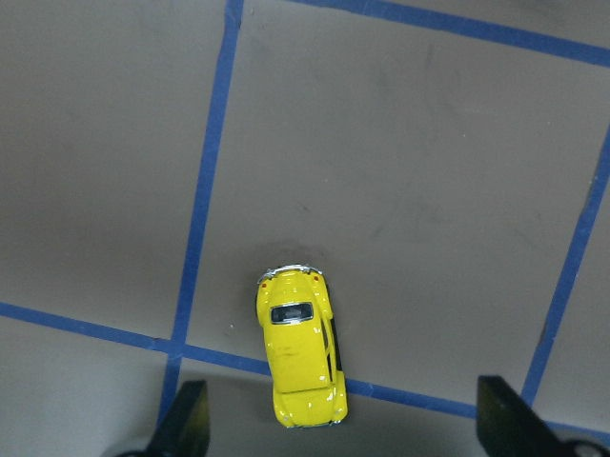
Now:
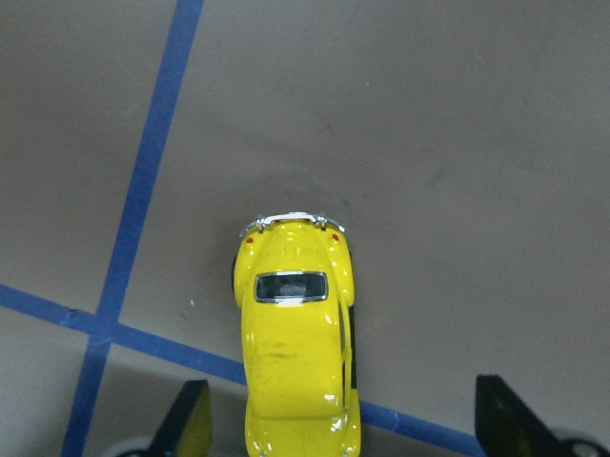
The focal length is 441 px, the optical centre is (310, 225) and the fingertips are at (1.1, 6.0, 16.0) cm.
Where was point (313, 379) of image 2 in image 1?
[309, 367]
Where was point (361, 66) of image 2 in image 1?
[321, 170]
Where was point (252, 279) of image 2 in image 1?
[267, 309]
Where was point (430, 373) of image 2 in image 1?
[389, 356]
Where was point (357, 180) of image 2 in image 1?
[327, 239]
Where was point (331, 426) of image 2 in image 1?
[327, 396]
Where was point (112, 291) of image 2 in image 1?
[180, 324]
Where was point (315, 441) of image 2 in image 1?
[317, 405]
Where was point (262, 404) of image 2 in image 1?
[282, 385]
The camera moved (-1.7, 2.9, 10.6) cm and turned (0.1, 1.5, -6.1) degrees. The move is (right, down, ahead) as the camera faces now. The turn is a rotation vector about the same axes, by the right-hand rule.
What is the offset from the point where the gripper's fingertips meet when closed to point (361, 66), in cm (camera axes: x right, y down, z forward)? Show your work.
Same point in image 1: (321, 170)
Lens distortion: small
Corrected for the turn = (321, 170) rotated by (-0.1, -1.5, 6.1) degrees = (315, 172)
Disparity in y = 172 - 66 = 106 px
Pixels from centre = 172 - 225 = -53 px
Depth = (focal length * move down - pixels from centre * move ahead) / disparity = (441 * 2.9 - (-53) * 10.6) / 106 = (1278.9 - (-561.8)) / 106 = 1840.7 / 106 = 17.4 cm
Right of the camera = (x - centre x) * depth / focal length = (361 - 310) * 17.4 / 441 = 2.0 cm
Down from the camera = (y - centre y) * depth / focal length = (66 - 225) * 17.4 / 441 = -6.3 cm
From the fingertips = (right, down, depth) - fingertips = (2.0, -6.3, 17.4) - (1.1, 6.0, 16.0) = (0.9, -12.3, 1.4) cm
If I closed now, would that point be between the fingertips? no
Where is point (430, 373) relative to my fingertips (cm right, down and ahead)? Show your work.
Same point in image 1: (389, 356)
Lens distortion: small
Corrected for the turn = (389, 356) rotated by (-0.1, -1.5, 6.1) degrees = (363, 363)
Disparity in x = 363 - 430 = -67 px
Pixels from centre = 363 - 310 = 53 px
Depth = (focal length * move right - pixels from centre * move ahead) / disparity = (441 * (-1.7) - 53 * 10.6) / (-67) = (-749.7 - 561.8) / (-67) = -1311.5 / (-67) = 19.6 cm
Right of the camera = (x - centre x) * depth / focal length = (430 - 310) * 19.6 / 441 = 5.3 cm
Down from the camera = (y - centre y) * depth / focal length = (373 - 225) * 19.6 / 441 = 6.6 cm
From the fingertips = (right, down, depth) - fingertips = (5.3, 6.6, 19.6) - (1.1, 6.0, 16.0) = (4.2, 0.6, 3.6) cm
If I closed now, would that point be between the fingertips? no
